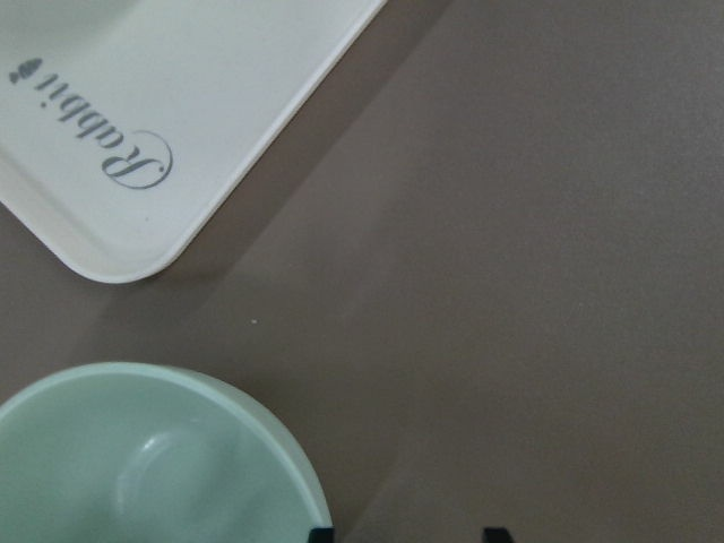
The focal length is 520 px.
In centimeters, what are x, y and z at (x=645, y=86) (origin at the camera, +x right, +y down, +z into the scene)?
(10.5, -6.8, 19.4)

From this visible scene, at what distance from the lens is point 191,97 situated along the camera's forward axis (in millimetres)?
217

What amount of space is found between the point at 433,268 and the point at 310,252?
49mm

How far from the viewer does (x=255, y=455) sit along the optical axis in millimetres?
202

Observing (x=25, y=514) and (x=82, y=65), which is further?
(x=82, y=65)

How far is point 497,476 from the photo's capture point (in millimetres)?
198

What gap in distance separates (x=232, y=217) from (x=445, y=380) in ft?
0.353

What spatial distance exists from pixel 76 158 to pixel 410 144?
0.468ft

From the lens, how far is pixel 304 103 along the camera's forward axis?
212mm

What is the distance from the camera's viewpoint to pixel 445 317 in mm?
202

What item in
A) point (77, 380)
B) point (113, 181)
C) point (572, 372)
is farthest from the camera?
point (113, 181)

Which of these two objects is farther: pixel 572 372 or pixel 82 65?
pixel 82 65

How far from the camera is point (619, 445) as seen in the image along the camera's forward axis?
193 millimetres

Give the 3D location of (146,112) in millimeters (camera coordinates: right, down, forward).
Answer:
(-91, -66, 220)

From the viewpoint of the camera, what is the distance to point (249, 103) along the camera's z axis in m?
0.213

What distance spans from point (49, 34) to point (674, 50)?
0.255 m

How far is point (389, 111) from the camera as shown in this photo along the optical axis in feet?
0.679

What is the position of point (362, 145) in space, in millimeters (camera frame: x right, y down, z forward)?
(0, -50, 208)

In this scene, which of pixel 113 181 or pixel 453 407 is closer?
pixel 453 407

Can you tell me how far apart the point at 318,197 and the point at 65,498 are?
14.6 cm

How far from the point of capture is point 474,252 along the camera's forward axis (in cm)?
20.1

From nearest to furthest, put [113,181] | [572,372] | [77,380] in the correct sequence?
[77,380]
[572,372]
[113,181]

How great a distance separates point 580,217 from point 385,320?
0.083 m
